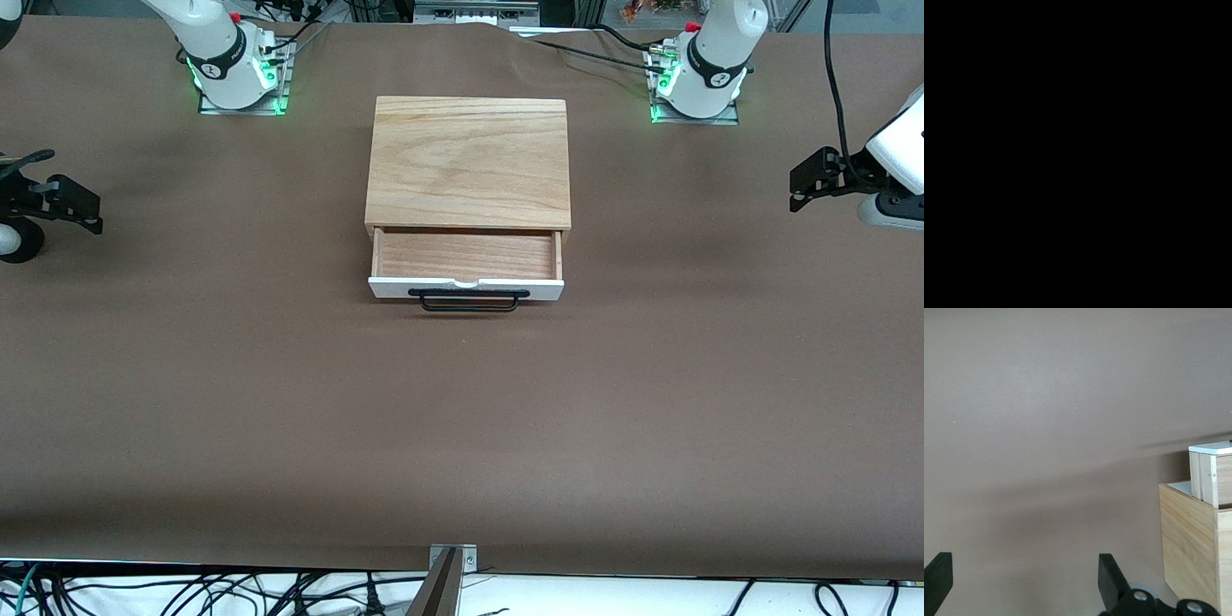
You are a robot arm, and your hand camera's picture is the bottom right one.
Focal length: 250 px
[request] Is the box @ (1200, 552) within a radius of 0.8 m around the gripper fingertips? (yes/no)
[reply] Yes.
